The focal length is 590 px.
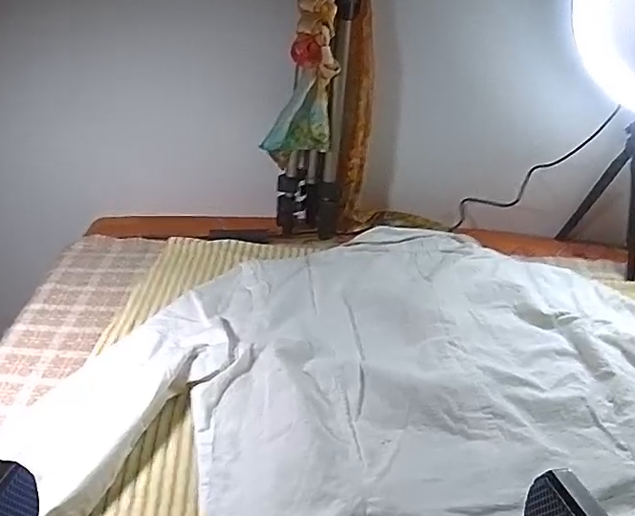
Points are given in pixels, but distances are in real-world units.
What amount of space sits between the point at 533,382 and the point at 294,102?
38.2cm

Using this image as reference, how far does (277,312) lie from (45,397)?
0.767ft

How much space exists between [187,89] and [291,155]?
0.156m

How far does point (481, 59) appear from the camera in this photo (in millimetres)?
675

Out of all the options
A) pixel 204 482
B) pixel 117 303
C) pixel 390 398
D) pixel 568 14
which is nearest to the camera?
pixel 204 482

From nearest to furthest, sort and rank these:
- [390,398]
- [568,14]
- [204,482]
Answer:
[204,482], [390,398], [568,14]

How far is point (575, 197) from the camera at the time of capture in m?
0.755

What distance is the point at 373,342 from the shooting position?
51.7cm

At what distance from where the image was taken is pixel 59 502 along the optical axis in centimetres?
32.1

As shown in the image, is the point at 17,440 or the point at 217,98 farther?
the point at 217,98

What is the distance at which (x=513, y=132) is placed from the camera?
71.7 cm

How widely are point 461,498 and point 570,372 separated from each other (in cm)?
19.4

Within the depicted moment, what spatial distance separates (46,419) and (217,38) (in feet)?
1.570

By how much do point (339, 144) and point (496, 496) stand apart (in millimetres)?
446

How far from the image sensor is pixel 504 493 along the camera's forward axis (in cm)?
36.9

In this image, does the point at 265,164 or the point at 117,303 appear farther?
the point at 265,164

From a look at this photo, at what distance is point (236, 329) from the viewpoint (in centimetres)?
52.0

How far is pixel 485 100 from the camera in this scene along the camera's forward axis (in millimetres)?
700

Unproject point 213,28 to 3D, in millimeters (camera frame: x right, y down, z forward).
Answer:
(-120, -276, 655)

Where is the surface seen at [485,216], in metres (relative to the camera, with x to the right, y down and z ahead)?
(0.228, -0.058, 0.773)

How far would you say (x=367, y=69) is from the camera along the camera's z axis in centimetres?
64.8

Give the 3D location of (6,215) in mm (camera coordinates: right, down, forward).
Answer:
(-450, -67, 765)

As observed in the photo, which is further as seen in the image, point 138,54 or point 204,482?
point 138,54
